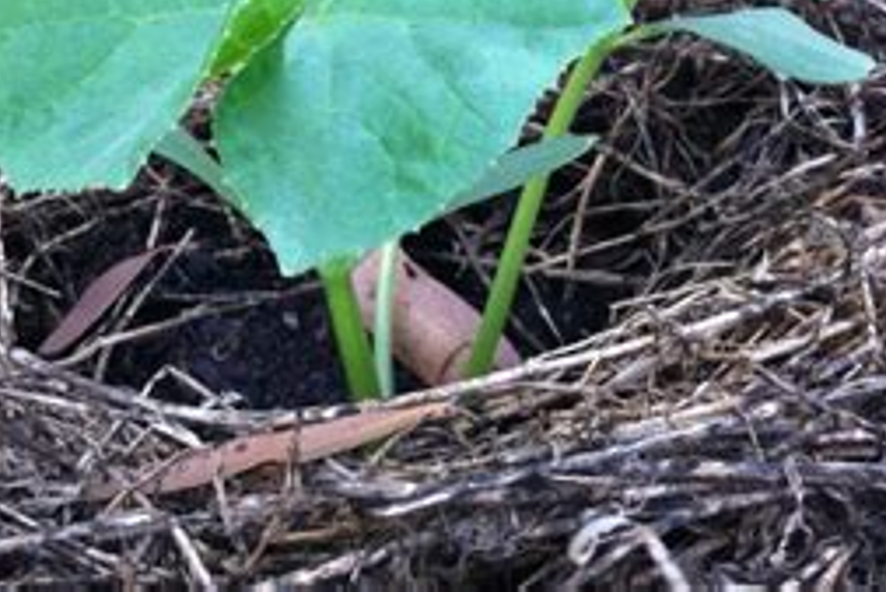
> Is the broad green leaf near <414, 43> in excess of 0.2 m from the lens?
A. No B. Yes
B
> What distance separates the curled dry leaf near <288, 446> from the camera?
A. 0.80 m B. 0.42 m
B
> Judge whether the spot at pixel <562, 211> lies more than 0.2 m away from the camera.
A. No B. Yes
B
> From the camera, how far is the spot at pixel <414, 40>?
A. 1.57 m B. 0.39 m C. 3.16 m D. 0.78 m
B
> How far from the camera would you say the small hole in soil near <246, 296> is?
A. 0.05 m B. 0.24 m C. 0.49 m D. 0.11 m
C
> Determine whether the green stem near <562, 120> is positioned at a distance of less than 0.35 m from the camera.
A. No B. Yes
A
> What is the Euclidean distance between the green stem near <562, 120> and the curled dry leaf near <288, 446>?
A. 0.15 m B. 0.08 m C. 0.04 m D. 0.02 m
B
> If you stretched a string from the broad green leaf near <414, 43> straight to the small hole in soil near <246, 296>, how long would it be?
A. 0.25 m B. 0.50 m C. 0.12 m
C
